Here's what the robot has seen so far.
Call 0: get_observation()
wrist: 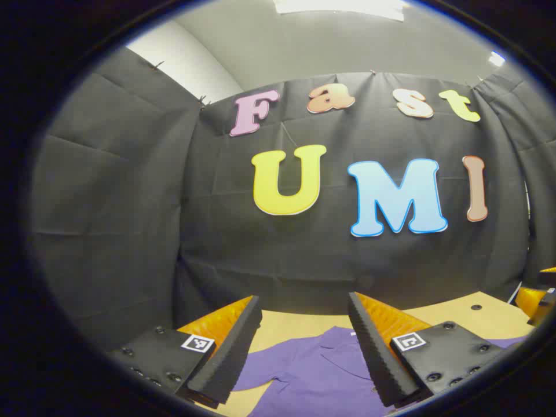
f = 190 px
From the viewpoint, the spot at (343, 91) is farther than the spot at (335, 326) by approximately 27.1 cm.
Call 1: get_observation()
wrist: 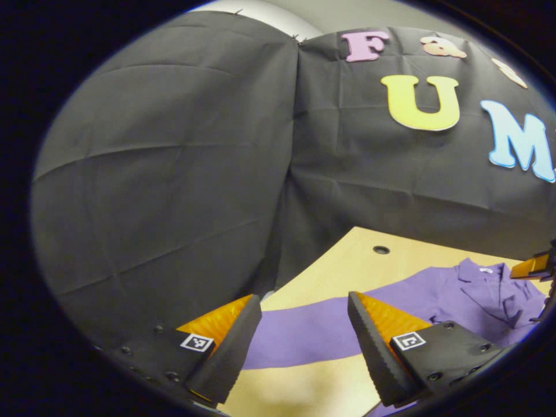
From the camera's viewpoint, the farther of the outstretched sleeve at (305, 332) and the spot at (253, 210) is the spot at (253, 210).
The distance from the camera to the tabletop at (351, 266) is 42.9 cm.
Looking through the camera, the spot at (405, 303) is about 26.2 cm away.
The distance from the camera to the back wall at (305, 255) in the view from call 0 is 70.9 cm.
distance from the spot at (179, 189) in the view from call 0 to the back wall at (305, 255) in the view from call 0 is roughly 93.2 cm
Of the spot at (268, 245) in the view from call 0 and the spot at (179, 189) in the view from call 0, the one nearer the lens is the spot at (268, 245) in the view from call 0.
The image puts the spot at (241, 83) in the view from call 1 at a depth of 67.3 cm.
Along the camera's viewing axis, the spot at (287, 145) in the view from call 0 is 84.7 cm out.
